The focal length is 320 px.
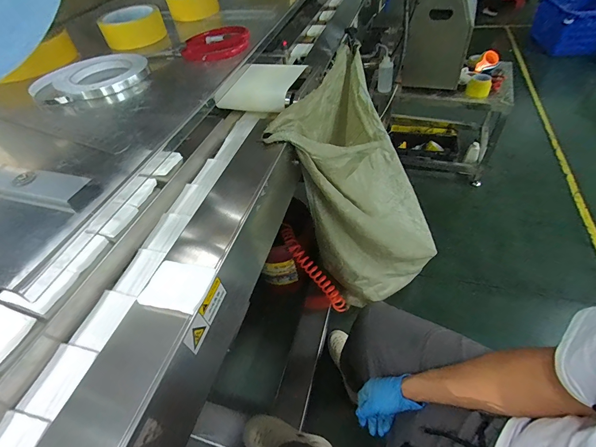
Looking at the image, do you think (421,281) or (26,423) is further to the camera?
(421,281)

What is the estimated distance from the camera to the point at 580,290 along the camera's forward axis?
1264 millimetres

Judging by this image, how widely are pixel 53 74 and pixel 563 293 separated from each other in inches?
66.69

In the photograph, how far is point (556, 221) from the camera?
1532mm

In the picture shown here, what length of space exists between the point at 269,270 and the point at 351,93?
0.74 metres

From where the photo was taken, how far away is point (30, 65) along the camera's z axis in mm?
492

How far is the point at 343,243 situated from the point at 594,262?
1.15m

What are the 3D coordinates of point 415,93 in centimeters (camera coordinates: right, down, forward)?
(57.0, -62.8, 153.6)

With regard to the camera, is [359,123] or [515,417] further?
[359,123]

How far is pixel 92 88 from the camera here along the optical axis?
1.322 ft

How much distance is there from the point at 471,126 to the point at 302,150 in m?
1.53

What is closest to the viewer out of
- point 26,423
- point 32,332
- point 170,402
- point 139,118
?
point 139,118

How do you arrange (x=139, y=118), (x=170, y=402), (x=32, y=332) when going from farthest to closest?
(x=170, y=402)
(x=32, y=332)
(x=139, y=118)

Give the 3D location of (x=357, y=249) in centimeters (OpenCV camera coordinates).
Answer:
(20.5, 9.0, 109.1)

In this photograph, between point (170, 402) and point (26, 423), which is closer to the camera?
point (26, 423)

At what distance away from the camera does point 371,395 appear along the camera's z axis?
0.65 meters

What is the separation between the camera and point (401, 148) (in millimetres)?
1811

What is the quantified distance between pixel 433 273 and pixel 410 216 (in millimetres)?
305

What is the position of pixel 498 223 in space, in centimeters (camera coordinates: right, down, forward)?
(108.9, -0.1, 172.7)

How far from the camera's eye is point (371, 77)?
2.30 meters

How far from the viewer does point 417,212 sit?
1297 mm

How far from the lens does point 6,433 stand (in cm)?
40.0

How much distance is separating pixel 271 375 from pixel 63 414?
2.503 ft
